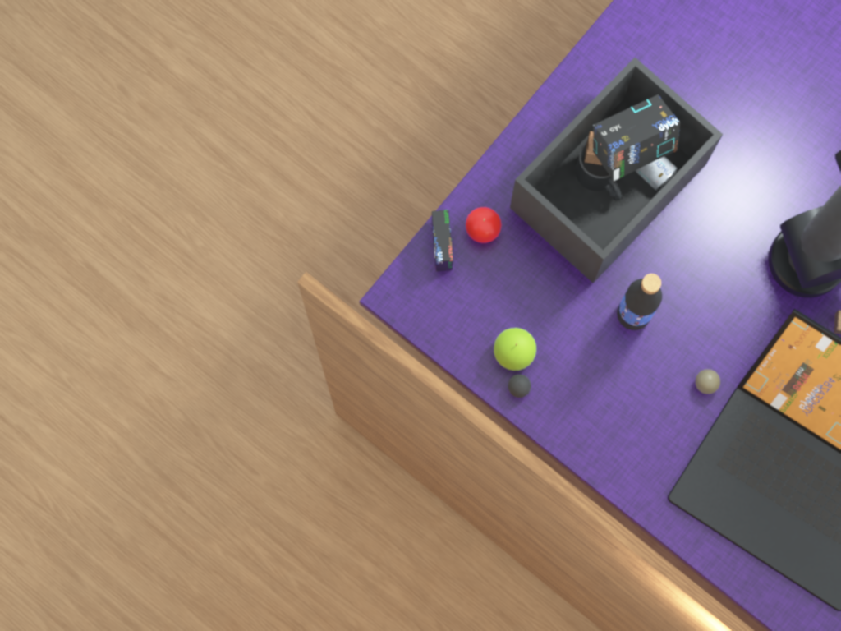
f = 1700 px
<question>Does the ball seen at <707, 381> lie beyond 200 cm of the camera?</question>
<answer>Yes.</answer>
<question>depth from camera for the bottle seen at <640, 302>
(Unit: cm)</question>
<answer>The bottle seen at <640, 302> sits about 281 cm away.</answer>
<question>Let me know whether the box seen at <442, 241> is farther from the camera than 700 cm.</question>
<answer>No.</answer>
